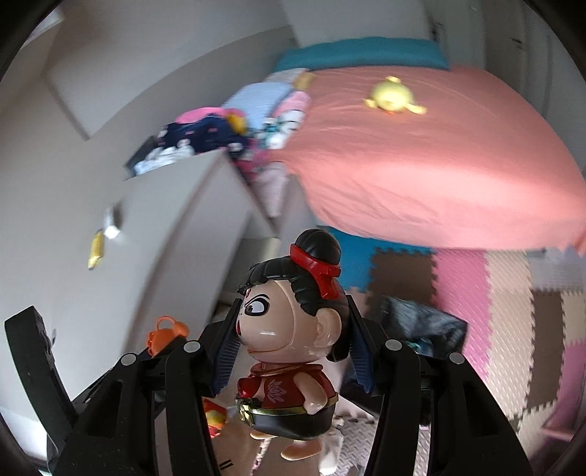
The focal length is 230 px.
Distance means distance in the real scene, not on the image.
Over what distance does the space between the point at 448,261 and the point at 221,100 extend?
1.392 meters

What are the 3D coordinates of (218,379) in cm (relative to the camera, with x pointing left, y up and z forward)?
(2.7, -4.9, 7.0)

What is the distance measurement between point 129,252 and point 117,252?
0.061 metres

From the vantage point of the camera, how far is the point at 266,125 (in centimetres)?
80.5

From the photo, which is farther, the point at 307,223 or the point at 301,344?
the point at 307,223

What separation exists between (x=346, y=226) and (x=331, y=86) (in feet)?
2.913

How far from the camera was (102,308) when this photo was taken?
29.3cm

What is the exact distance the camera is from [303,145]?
0.798 metres

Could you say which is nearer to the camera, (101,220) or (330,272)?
(330,272)

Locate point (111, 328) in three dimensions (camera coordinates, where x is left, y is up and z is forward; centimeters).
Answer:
(29.0, -13.3, 25.9)

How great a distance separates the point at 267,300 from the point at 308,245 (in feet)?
0.105

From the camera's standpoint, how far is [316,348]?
3.52 inches

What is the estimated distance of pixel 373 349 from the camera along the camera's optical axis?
0.244ft

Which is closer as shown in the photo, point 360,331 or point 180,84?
point 360,331

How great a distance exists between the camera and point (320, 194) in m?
0.832

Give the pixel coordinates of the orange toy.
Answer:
(167, 331)

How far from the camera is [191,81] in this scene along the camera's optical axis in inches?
30.98

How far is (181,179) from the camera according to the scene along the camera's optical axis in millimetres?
409
